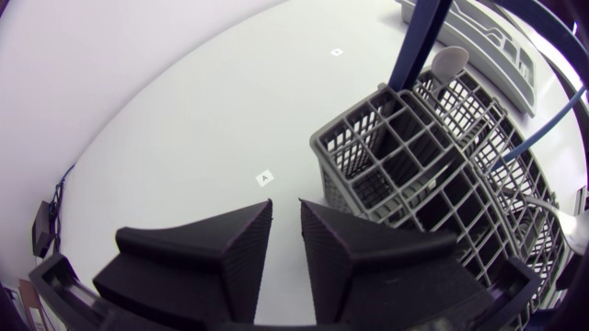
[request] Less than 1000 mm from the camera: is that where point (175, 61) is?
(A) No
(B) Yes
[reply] B
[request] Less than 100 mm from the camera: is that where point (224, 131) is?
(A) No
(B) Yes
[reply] A
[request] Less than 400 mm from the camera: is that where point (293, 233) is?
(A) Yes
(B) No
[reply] A
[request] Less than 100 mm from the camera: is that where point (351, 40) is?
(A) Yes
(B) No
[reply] B
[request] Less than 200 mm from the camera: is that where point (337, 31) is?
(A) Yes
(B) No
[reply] B
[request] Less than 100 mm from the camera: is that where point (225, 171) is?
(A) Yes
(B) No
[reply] B
